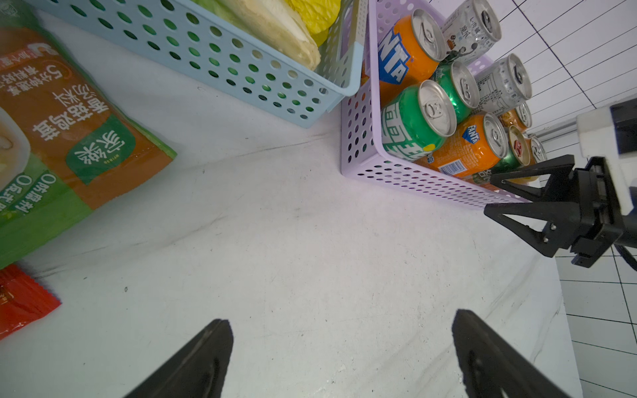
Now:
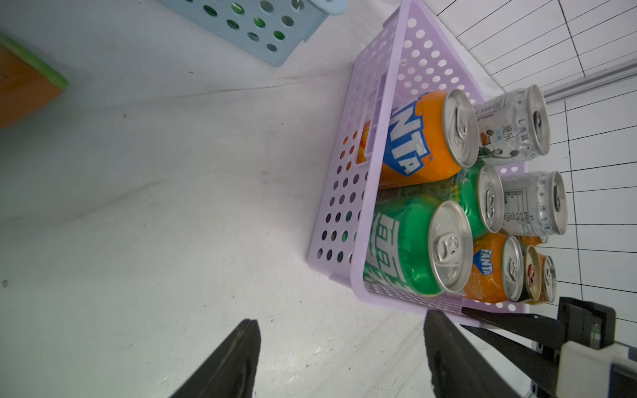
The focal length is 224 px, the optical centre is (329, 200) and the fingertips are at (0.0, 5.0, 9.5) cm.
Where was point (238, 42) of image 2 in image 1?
[280, 115]
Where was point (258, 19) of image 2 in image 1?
[295, 100]
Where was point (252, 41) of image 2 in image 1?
[290, 113]
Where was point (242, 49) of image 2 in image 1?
[283, 119]
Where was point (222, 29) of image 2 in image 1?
[269, 107]
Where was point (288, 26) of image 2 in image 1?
[316, 103]
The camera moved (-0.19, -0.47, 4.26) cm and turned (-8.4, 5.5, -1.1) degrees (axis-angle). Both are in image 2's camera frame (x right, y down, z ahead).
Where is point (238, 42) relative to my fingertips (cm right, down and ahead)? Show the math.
In image 1: (280, 115)
Lens distortion: small, but non-square pixels can throw off triangulation
Depth by eye: about 17.4 cm
Right of the camera: about -7.2 cm
Down from the camera: about -11.5 cm
From the fingertips = (right, down, depth) - fingertips = (-7.2, -11.5, 17.4) - (0.0, 5.0, 9.5) = (-7.2, -16.5, 7.9) cm
Between the fingers? no
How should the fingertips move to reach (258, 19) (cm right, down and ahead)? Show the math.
In image 1: (295, 100)
Lens distortion: small
With the camera's turn undone = (295, 100) rotated by (8.4, -5.5, 1.1) degrees = (271, 54)
Shift in y = 54 - 19 = 35 px
Pixels from centre = 54 - 200 = -146 px
Depth = (focal length * move down - pixels from centre * move ahead) / shift = (224 * (-0.47) - (-146) * 4.26) / 35 = (-105.28 - (-621.96)) / 35 = 516.68 / 35 = 14.8 cm
Right of the camera: about -4.7 cm
Down from the camera: about -11.2 cm
From the fingertips = (right, down, depth) - fingertips = (-4.7, -11.2, 14.8) - (0.0, 5.0, 9.5) = (-4.7, -16.2, 5.3) cm
Between the fingers? no
